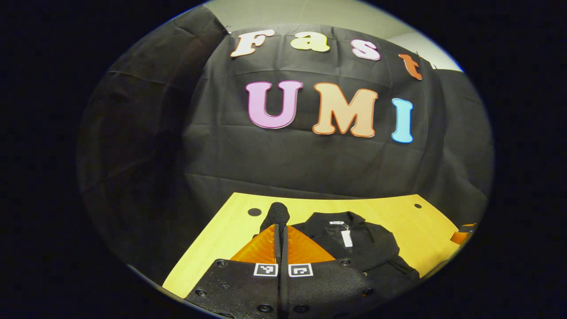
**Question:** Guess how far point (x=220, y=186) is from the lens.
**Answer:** Roughly 80.2 cm.

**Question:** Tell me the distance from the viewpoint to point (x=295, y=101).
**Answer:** Roughly 61.9 cm.

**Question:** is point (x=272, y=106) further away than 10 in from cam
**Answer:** Yep.

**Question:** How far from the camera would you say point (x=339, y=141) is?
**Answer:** Roughly 63.3 cm.

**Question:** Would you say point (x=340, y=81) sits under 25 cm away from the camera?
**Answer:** Nope.

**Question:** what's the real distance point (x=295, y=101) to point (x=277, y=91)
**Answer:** Roughly 11.5 cm.

